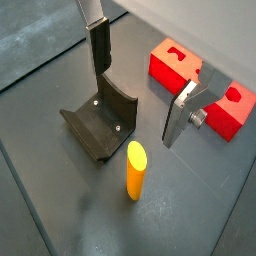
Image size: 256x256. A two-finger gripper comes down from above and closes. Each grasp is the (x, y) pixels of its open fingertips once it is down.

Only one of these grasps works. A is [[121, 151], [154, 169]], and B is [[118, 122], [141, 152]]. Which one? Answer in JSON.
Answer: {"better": "A", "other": "finger_hits_object"}

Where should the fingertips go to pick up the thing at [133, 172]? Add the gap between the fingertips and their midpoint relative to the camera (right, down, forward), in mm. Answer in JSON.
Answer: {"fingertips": [[119, 168], [151, 167]], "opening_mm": 46, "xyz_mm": [15, 45, 230]}

